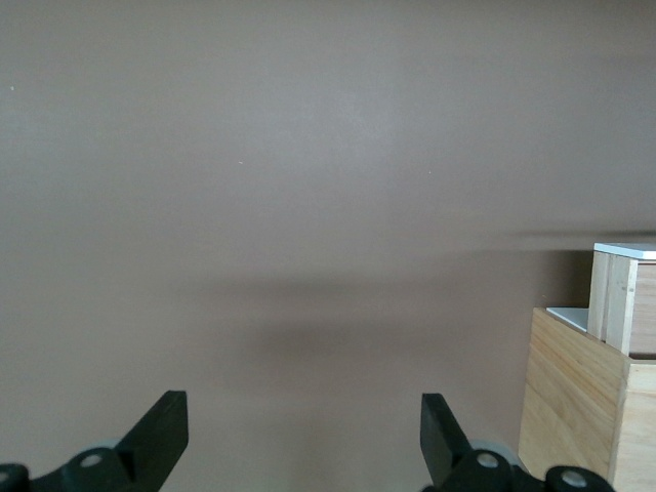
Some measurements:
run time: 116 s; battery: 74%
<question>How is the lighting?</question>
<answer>Dim, with soft shadows</answer>
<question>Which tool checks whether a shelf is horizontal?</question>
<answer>A spirit level</answer>
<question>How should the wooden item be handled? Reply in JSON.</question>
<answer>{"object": "wooden box-like structure", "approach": "move slowly from the side", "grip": "gentle but firm", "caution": "avoid bumping its corners"}</answer>
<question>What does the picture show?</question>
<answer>Two black gripper fingers face a plain greyish-brown surface, with a light wooden box-like structure at the right edge.</answer>
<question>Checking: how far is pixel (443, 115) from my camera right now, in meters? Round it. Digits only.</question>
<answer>0.57</answer>
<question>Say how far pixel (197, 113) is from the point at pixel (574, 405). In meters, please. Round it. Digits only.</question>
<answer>0.65</answer>
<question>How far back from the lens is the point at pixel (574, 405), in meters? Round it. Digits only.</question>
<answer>0.52</answer>
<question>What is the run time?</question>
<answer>116 s</answer>
